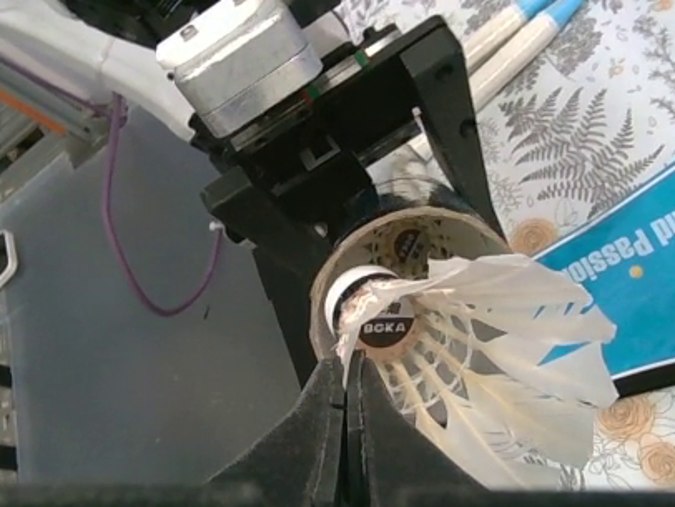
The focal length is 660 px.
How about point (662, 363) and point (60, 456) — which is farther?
point (60, 456)

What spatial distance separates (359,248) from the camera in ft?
0.630

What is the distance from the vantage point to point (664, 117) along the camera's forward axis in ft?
1.632

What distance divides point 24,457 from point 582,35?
73.5 cm

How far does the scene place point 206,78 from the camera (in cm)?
20.1

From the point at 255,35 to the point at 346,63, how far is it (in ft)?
0.214

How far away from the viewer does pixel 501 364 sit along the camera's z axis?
0.554 feet

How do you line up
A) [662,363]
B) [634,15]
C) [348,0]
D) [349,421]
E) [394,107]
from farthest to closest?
1. [348,0]
2. [634,15]
3. [662,363]
4. [394,107]
5. [349,421]

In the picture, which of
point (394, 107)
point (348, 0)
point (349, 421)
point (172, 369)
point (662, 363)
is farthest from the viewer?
point (348, 0)

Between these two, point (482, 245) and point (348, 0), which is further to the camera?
point (348, 0)

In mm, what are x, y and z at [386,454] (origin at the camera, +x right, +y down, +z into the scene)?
(7, 27, 86)

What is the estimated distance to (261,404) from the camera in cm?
59.8

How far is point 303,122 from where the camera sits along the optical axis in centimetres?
27.0

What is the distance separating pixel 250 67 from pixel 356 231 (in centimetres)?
6.1

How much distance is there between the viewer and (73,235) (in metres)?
0.846

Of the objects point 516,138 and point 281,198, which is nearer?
point 281,198

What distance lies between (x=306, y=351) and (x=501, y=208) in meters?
0.212

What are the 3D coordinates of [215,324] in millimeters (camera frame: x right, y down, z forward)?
(-123, 73, 663)

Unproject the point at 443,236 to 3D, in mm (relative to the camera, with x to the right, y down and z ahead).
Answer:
(31, -5, 191)

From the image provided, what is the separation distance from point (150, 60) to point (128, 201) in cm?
31.9

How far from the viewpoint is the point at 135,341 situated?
717 millimetres

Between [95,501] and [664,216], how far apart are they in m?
0.482

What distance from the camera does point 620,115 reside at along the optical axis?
51.7 centimetres
